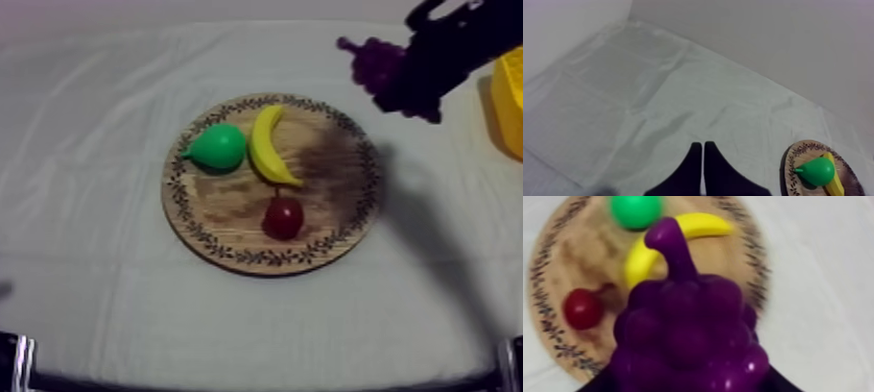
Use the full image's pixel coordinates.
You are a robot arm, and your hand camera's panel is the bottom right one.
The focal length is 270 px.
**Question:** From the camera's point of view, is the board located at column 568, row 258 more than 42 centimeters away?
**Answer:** No

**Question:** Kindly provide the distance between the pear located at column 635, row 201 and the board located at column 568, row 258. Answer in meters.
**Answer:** Best guess: 0.113 meters.

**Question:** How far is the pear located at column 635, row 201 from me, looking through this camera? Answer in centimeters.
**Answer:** I'd say 28.0 centimeters.

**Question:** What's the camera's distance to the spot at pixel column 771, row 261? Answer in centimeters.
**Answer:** 33.5 centimeters, roughly.

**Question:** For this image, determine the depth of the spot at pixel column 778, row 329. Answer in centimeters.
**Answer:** About 31.8 centimeters from the camera.

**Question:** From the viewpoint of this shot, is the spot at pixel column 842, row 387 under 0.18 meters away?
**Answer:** No

